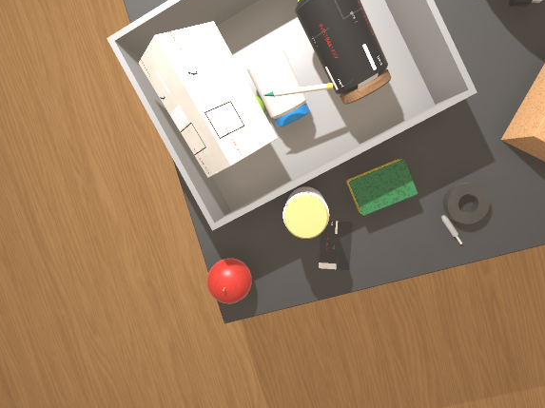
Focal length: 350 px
Q1. Not the pixel distance, the real one: how far is the spot at 301,139 from the jar near 278,78? Reply in plain English.
A1. I'd say 11.6 cm.

Q2. Along the viewing direction, how far away is the pen near 300,89? Reply in plain English.
A2. Somewhere near 48.3 cm.

Q3. Which is at less depth: the card near 336,245 or the jar near 278,78? Reply in plain English.
A3. The nearer one is the jar.

Q4. how far away is the spot at 78,185 from the camera in this shot
Reply in plain English.
A4. Depth: 141.3 cm.

Q5. between the spot at 174,204 and the spot at 383,199 which is further from camera
Reply in plain English.
A5. The spot at 174,204, I'd say.

Q6. Judging from the image, how far is the spot at 383,199 from the card near 336,245? Reply in plain English.
A6. Just about 11.8 cm.

Q7. What's the depth of the spot at 405,327 in this frame? Reply in plain English.
A7. 136.1 cm or so.

